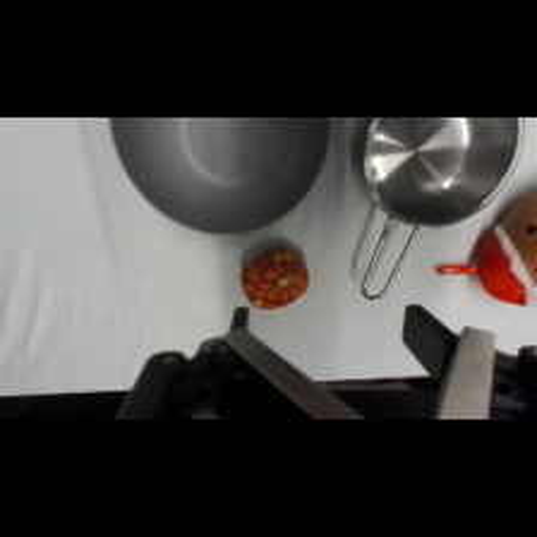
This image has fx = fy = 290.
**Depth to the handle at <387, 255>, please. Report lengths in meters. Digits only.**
0.333

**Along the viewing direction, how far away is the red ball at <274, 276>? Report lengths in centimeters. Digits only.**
29.2

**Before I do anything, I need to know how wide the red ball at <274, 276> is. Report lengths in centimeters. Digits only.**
6.7

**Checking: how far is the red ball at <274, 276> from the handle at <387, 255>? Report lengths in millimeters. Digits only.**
138

